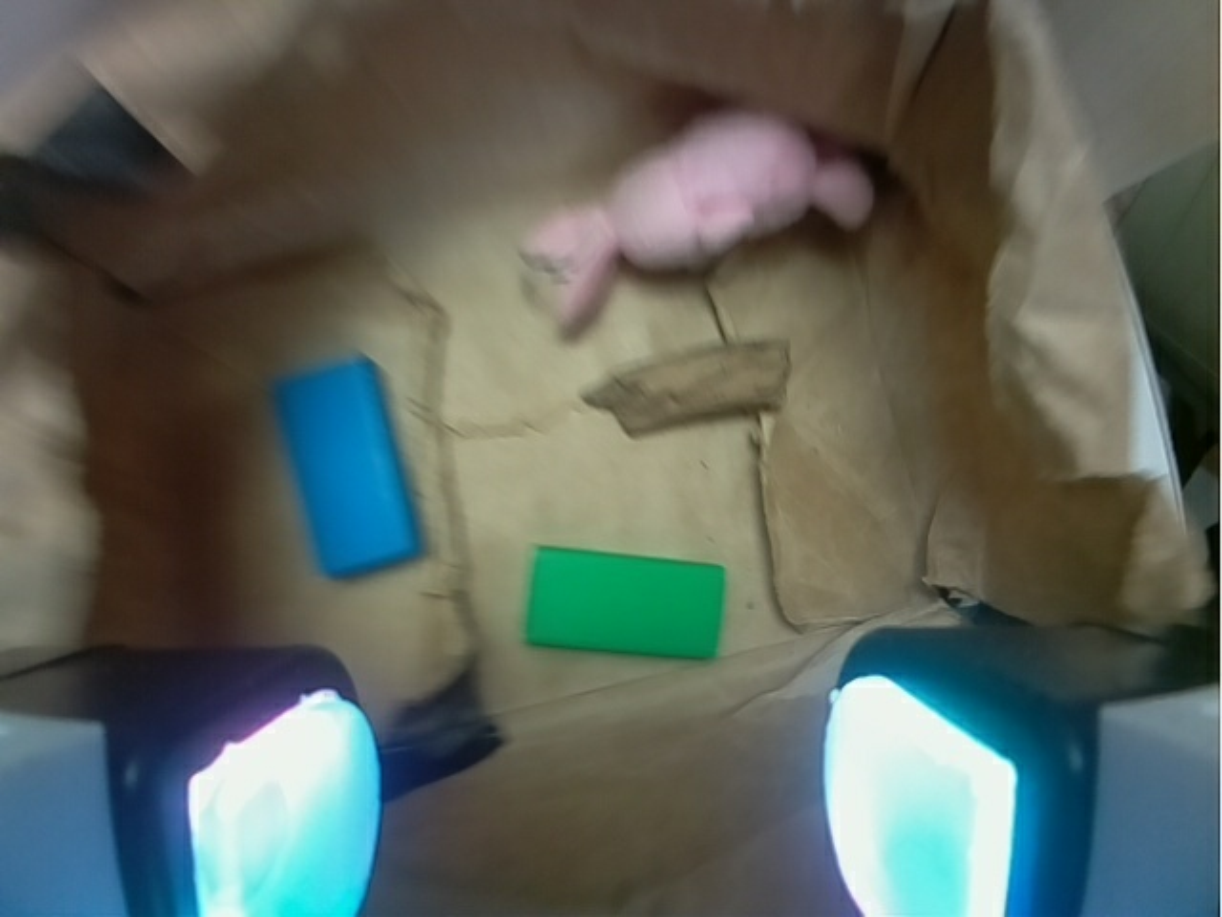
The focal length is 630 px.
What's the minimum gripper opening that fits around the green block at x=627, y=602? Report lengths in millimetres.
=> It measures about 31 millimetres.
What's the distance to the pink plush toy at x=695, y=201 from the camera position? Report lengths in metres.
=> I'd say 0.178 metres.
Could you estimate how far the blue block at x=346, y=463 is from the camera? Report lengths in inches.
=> Somewhere near 7.3 inches.
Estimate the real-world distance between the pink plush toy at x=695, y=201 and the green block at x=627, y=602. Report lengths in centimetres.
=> I'd say 12.0 centimetres.
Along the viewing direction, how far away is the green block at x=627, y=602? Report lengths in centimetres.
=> Around 19.5 centimetres.
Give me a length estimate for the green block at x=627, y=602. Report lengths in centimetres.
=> Roughly 6.2 centimetres.
